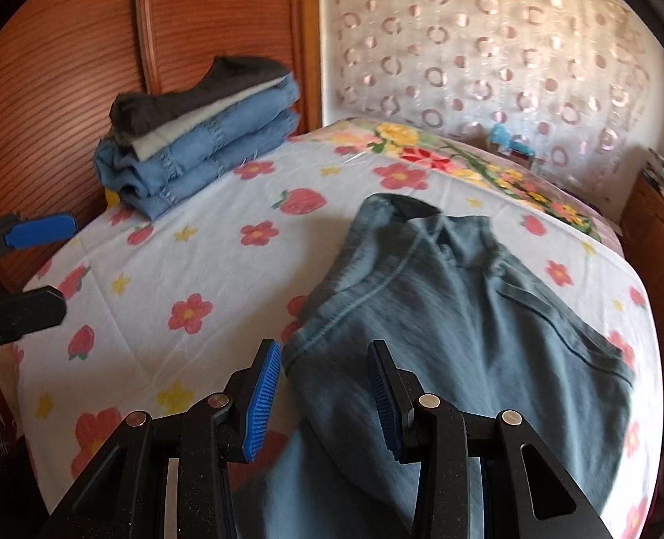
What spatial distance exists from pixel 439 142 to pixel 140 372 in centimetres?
134.9

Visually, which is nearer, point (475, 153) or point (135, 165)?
point (135, 165)

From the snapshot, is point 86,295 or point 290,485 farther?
point 86,295

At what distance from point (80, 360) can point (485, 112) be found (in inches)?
84.14

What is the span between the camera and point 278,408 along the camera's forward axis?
0.459 ft

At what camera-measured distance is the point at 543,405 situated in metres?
0.126

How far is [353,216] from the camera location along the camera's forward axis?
0.273 meters

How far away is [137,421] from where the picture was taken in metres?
0.060

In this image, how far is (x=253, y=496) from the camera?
3.83 inches

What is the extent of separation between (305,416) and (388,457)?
1.76 inches

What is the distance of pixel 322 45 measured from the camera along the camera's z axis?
1.679 metres

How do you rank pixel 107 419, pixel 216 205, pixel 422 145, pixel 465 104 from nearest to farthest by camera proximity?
pixel 107 419
pixel 216 205
pixel 422 145
pixel 465 104

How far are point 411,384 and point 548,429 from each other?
0.392 feet

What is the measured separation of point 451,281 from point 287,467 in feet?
0.471

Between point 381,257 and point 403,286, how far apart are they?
3.6cm

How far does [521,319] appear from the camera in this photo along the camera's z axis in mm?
166

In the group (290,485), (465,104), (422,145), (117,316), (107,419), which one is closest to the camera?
(290,485)

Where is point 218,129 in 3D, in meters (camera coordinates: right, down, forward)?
(-0.126, -0.159, 0.283)

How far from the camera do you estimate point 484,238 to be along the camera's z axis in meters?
0.231

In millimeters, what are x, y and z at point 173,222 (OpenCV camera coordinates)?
(-166, -51, 272)

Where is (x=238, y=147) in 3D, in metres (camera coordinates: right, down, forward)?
(-0.109, -0.146, 0.312)

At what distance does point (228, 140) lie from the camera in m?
0.297

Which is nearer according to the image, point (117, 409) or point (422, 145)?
point (117, 409)
